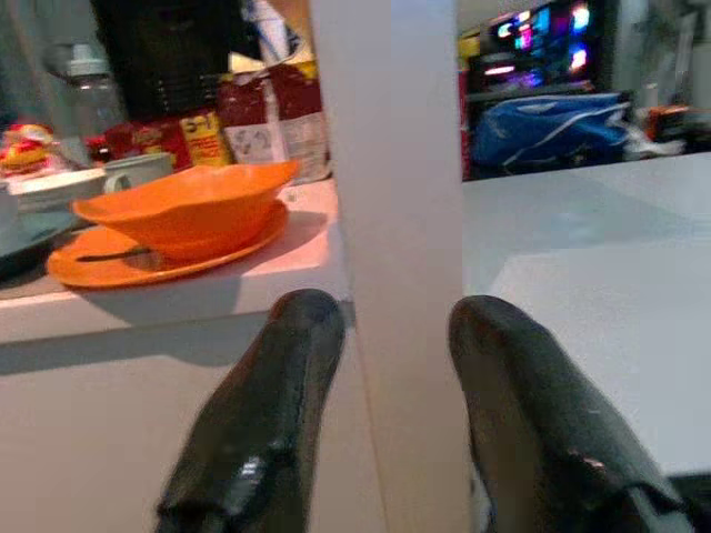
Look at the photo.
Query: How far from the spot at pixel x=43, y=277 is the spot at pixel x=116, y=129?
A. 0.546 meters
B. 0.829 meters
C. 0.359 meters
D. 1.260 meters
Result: C.
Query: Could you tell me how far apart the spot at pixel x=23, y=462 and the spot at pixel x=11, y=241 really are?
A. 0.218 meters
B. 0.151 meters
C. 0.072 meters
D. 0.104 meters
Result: A.
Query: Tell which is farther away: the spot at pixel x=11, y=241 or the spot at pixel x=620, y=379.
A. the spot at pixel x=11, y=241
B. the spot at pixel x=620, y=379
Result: A.
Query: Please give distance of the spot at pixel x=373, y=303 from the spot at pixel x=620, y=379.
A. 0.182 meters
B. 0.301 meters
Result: A.
